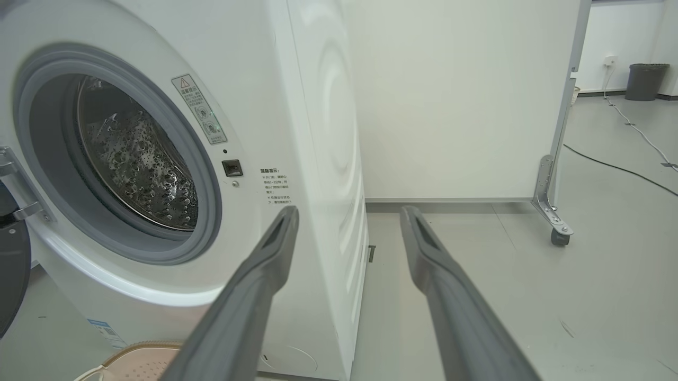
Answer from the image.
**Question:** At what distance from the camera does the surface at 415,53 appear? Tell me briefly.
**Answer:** Looks like 744 millimeters.

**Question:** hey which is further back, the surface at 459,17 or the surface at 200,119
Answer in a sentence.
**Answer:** The surface at 459,17 lies farther out.

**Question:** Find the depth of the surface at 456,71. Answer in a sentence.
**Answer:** That's 747 millimeters.

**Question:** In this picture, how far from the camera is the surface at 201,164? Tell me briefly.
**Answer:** 323 millimeters.

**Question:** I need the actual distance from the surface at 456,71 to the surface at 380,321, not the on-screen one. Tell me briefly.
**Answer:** approx 729 millimeters

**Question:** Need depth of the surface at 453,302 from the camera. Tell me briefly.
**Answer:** Approximately 68 millimeters.

